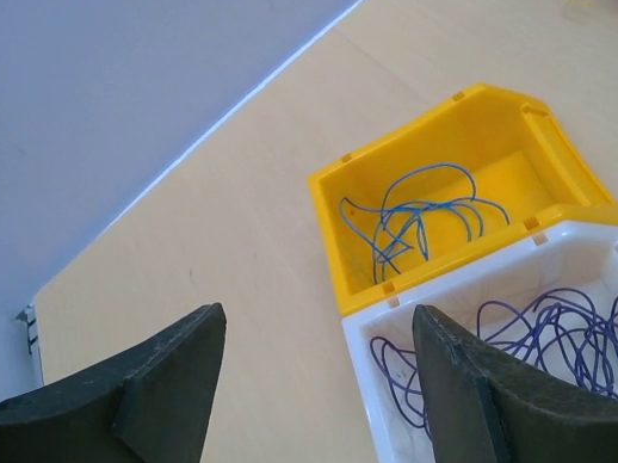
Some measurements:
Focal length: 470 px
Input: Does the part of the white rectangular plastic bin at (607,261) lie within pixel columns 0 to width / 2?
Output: no
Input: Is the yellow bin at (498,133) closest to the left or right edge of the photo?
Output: right
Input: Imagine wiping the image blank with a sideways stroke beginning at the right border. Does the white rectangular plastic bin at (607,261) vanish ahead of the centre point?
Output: yes
